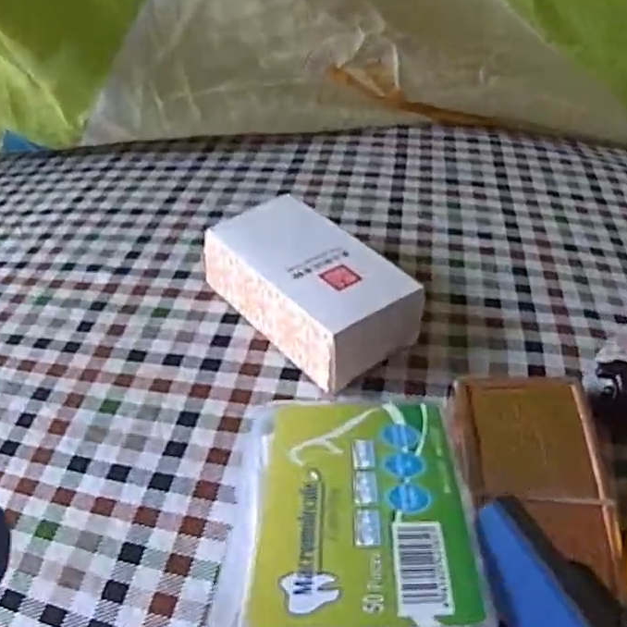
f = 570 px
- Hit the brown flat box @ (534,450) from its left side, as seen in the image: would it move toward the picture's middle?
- No.
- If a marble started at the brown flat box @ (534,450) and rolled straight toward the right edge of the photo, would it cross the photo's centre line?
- No.
